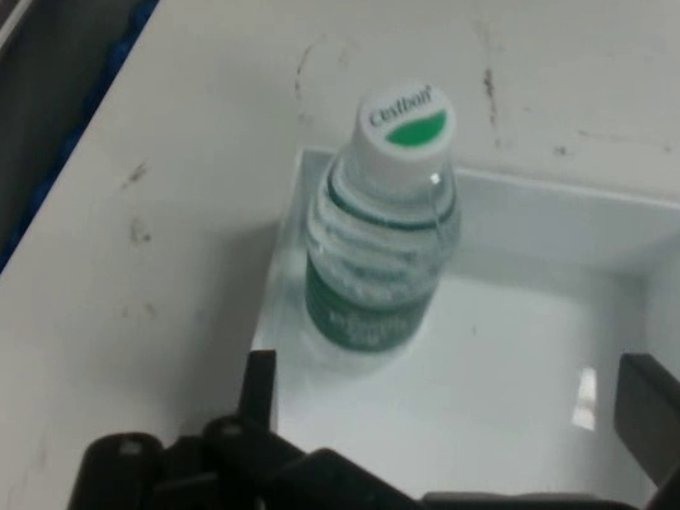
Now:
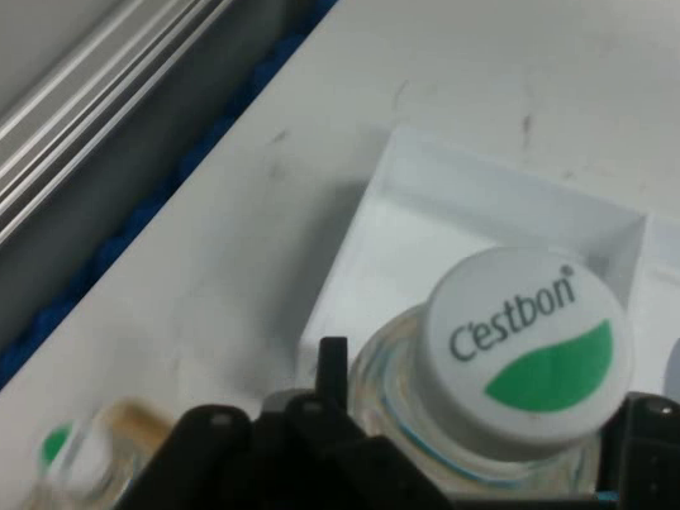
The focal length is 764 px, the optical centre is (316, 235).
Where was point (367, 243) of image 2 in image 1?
[294, 324]
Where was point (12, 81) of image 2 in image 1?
out of view
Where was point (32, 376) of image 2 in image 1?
out of view
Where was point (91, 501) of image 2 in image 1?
out of view
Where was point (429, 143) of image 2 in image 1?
hidden
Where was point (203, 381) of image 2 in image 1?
out of view
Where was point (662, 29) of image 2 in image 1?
out of view
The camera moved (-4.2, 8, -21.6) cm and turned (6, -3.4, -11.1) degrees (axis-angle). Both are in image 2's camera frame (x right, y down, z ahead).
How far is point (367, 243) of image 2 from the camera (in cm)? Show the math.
In image 1: (294, 324)
Lens distortion: small
With the camera's turn undone = (294, 324) rotated by (-6, 3.4, 11.1) degrees = (314, 404)
Shift in y = 404 − 243 = 161 px
Pixels from centre = 404 − 235 = 169 px
Depth = (focal length × move down − pixels from centre × move ahead) ÷ shift = (764 × 8 − 169 × (-21.6)) ÷ 161 = (6112 − (-3650.4)) ÷ 161 = 9762.4 ÷ 161 = 60.6 cm
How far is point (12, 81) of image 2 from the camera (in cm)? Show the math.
In image 1: out of view, so can't triangulate
Estimated depth ≈ 61.1 cm
